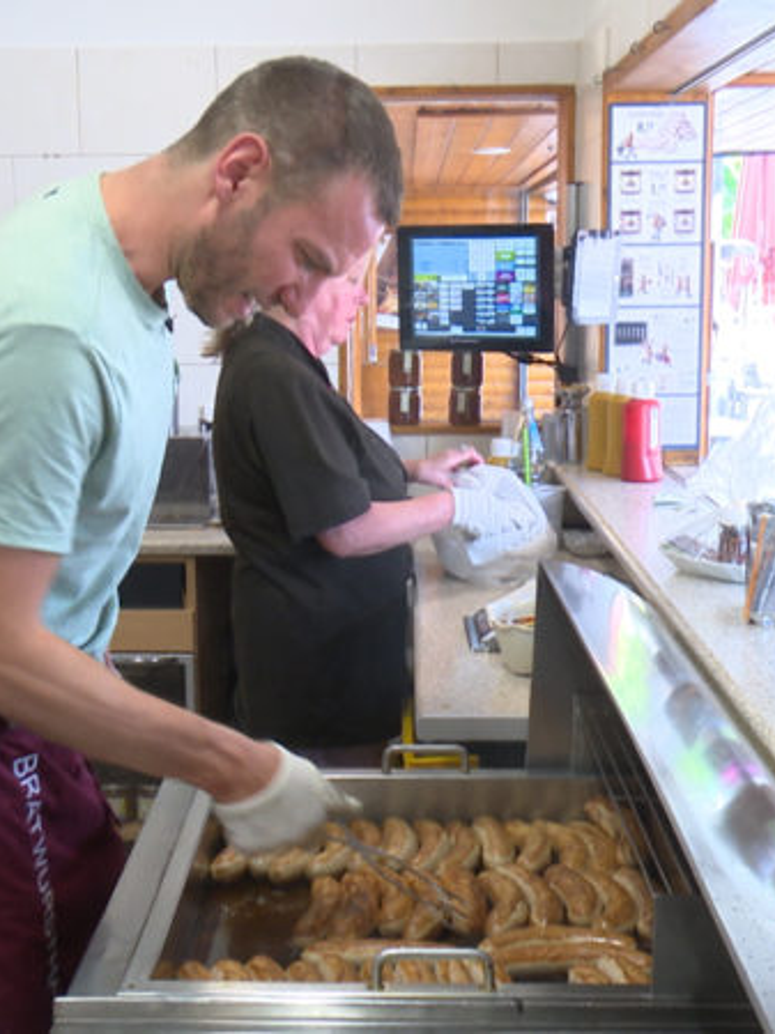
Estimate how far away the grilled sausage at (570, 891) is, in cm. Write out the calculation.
Edge pixels: (553, 864), (589, 926)
Actual size ≈ 8.3 cm
Apparent size = sqrt((589 - 553)^2 + (926 - 864)^2) = 72 px
Focal length ≈ 1290 px
Distance = focal length * actual size / apparent size = 1290 * 8.3 / 72 = 148.7 cm
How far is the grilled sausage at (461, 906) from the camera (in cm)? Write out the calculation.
Edge pixels: (446, 865), (472, 937)
Actual size ≈ 8.9 cm
Apparent size = sqrt((472 - 446)^2 + (937 - 865)^2) = 77 px
Distance = focal length * actual size / apparent size = 1290 * 8.9 / 77 = 149.1 cm
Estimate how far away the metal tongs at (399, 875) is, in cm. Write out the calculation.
Edge pixels: (333, 829), (464, 915)
Actual size ≈ 18.6 cm
Apparent size = sqrt((464 - 333)^2 + (915 - 829)^2) = 157 px
Distance = focal length * actual size / apparent size = 1290 * 18.6 / 157 = 152.8 cm
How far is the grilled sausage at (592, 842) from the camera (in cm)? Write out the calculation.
Edge pixels: (569, 821), (618, 866)
Actual size ≈ 8.2 cm
Apparent size = sqrt((618 - 569)^2 + (866 - 821)^2) = 67 px
Distance = focal length * actual size / apparent size = 1290 * 8.2 / 67 = 157.9 cm
